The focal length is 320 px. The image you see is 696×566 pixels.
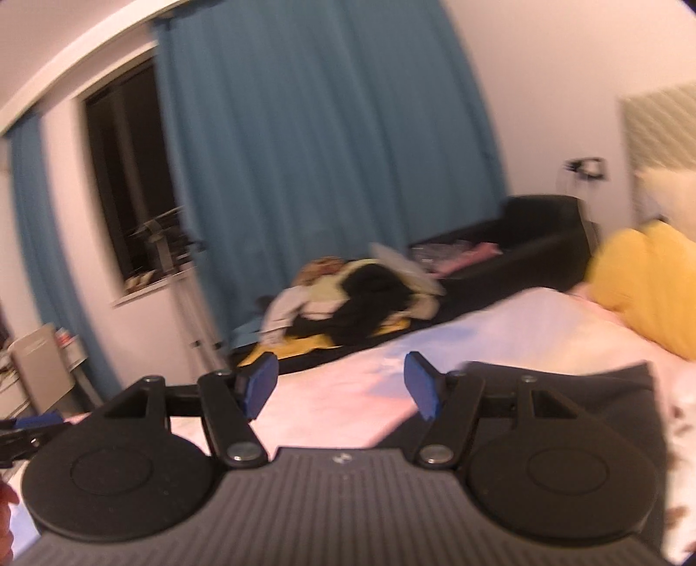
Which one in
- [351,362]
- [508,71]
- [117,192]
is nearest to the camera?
[351,362]

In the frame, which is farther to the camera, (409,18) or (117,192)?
(117,192)

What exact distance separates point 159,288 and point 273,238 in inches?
29.61

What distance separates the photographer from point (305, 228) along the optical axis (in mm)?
1596

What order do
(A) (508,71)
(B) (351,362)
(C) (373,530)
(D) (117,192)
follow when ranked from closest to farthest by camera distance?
(C) (373,530), (B) (351,362), (A) (508,71), (D) (117,192)

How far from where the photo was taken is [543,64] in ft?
3.102

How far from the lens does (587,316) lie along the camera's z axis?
1.613ft

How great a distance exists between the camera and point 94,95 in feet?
4.689

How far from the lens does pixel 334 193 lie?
1571mm

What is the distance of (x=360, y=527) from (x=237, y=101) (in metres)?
1.743

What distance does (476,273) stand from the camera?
956 mm

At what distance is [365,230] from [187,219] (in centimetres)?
88.7

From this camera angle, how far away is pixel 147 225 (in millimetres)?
1190

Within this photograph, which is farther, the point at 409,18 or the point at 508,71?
the point at 409,18

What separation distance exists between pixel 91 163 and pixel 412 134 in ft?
6.489

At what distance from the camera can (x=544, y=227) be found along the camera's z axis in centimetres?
123.1

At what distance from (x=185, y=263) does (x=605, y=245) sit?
1.480 meters

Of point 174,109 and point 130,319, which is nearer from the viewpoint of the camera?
point 174,109

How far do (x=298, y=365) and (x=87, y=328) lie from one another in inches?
62.70

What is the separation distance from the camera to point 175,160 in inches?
54.29

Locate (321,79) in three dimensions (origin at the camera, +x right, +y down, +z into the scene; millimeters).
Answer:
(-110, -1018, 1408)

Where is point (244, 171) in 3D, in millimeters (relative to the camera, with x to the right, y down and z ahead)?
(-487, -545, 1481)

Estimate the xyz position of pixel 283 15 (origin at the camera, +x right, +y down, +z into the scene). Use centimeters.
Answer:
(-32.4, -143.6, 128.9)
